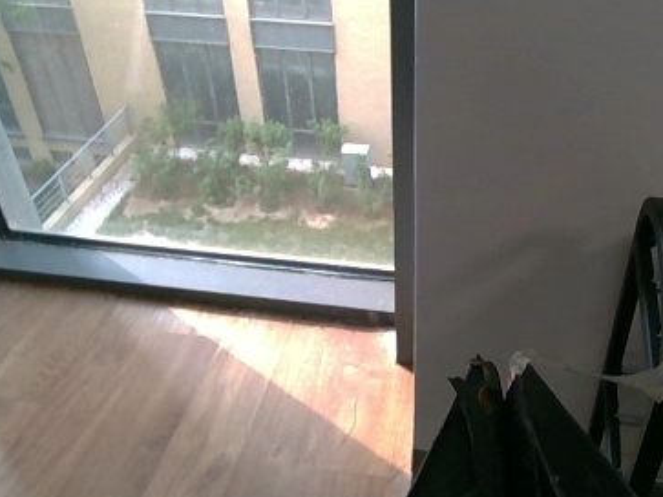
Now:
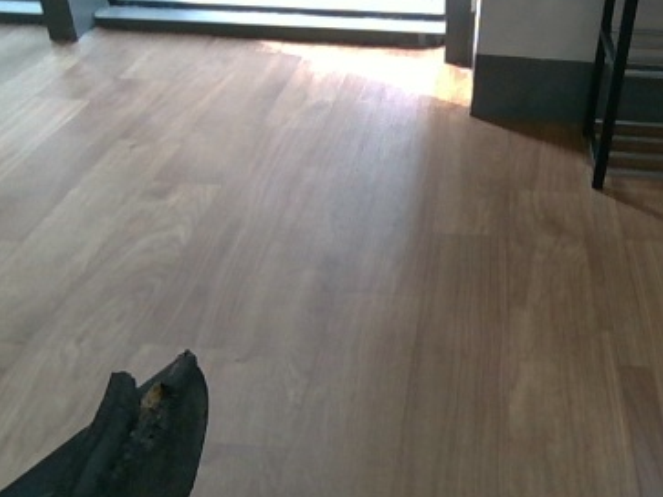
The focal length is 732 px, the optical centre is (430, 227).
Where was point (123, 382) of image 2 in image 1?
on the gripper
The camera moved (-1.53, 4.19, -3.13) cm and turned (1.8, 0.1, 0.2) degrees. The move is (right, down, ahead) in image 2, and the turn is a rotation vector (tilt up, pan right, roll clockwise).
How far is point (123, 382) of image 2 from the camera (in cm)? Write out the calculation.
Same point in image 1: it moves with the camera, so can't triangulate
Estimated depth ≈ 8.9 cm
